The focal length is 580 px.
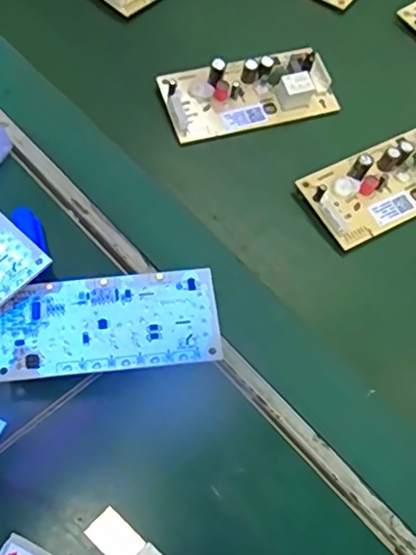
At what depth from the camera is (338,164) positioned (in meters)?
0.39

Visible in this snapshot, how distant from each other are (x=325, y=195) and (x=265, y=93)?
0.09 meters

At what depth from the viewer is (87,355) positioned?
286 mm

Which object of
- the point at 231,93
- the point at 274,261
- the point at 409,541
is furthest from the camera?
the point at 231,93

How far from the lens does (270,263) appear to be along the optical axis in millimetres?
351

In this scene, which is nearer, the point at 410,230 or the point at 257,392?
the point at 257,392

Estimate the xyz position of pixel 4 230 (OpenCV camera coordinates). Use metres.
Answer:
(-0.111, -0.026, 0.314)

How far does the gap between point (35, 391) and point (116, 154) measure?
0.16 metres

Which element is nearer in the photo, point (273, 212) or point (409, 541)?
point (409, 541)

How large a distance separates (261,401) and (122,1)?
1.019 feet

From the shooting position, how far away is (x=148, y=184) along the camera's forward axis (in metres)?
0.37

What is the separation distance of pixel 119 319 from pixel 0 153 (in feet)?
0.46

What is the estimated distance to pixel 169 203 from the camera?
0.36m

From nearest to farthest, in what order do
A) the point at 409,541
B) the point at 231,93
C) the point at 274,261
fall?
1. the point at 409,541
2. the point at 274,261
3. the point at 231,93

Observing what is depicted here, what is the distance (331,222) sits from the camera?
14.21 inches

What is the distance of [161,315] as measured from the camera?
0.986 feet

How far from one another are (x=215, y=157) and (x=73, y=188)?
0.10 meters

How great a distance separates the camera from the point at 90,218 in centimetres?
34.6

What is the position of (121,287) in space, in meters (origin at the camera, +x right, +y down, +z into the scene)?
(-0.047, 0.006, 0.309)

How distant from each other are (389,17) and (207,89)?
0.17 m

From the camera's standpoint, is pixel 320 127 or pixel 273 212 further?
pixel 320 127

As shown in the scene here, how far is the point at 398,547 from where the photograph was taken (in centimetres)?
27.4

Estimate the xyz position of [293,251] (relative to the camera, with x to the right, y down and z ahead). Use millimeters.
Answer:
(52, -15, 356)
